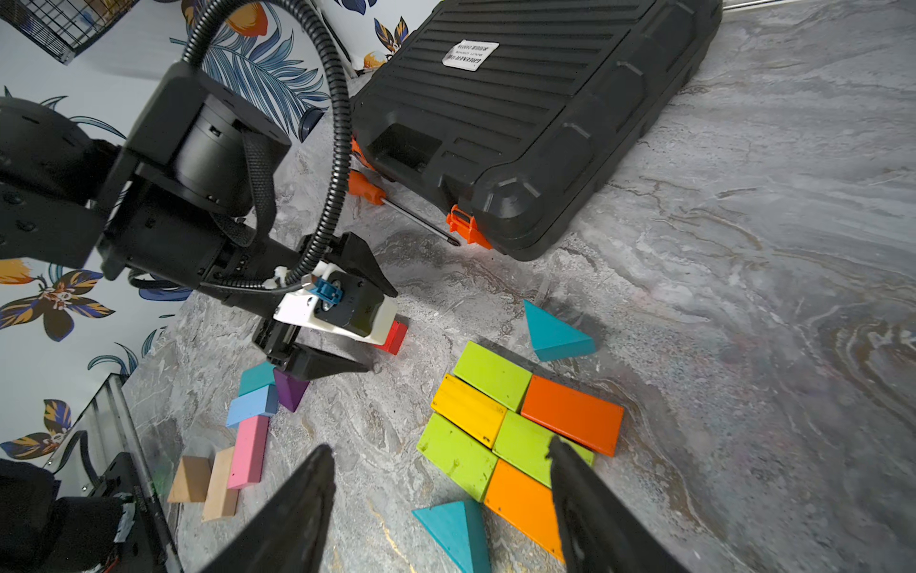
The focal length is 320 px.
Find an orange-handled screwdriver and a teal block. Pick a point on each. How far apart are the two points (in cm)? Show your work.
Orange-handled screwdriver: at (364, 189), depth: about 44.4 cm
Teal block: at (558, 343), depth: about 22.5 cm
Gap across the image: about 24.7 cm
Depth gap = 44.4 - 22.5 = 21.9 cm
Total distance = sqrt(gap across the image^2 + depth gap^2) = sqrt(24.7^2 + 21.9^2) = 33.0 cm
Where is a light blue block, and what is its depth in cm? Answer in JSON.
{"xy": [259, 402], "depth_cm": 35.3}
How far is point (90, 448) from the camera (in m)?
0.483
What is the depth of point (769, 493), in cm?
17.1
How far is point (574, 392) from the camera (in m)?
0.220
